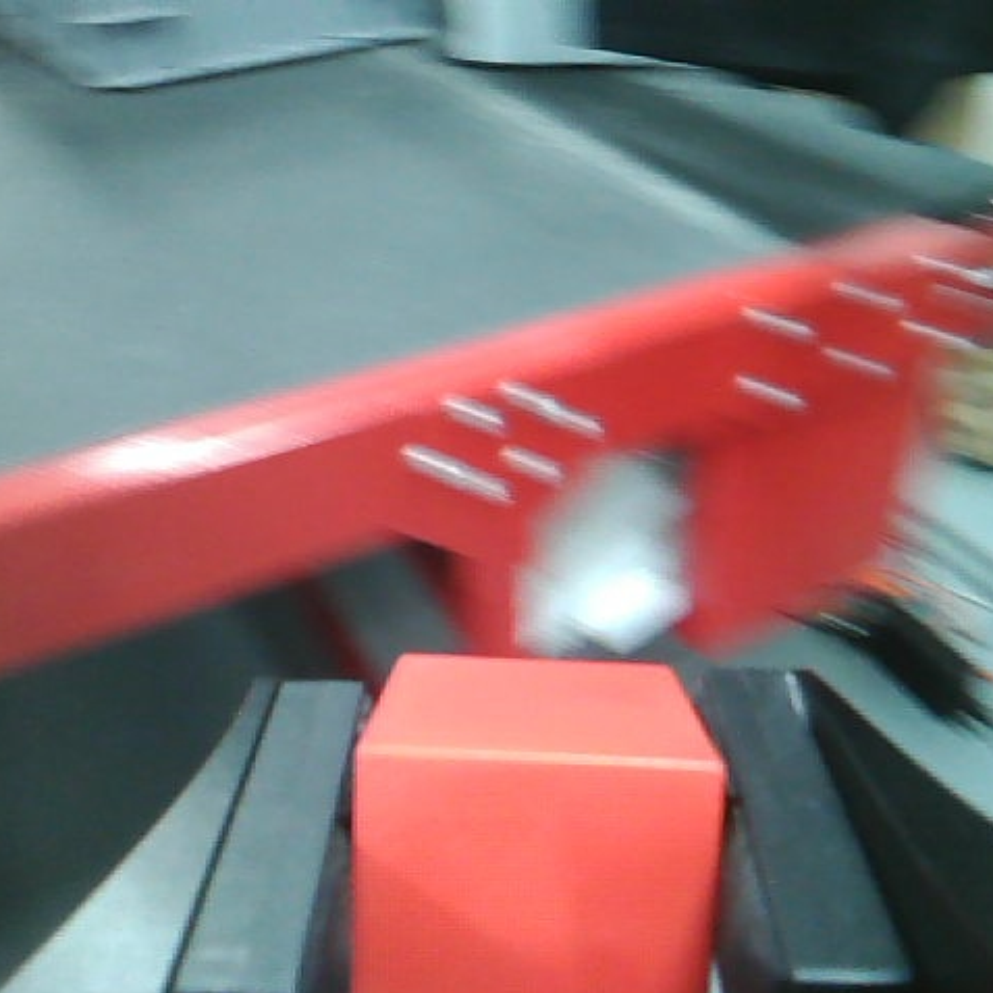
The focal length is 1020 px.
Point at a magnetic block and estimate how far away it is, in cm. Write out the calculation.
Location: (541, 821)
Edges: (354, 825), (723, 825)
Size in the image = 723 - 354 = 369 px
Real size ≈ 3.3 cm
Distance = focal length * real size / size in the image = 1020 * 3.3 / 369 = 9.1 cm
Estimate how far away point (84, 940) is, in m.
0.072
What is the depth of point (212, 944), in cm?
7.2
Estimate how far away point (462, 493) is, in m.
0.640
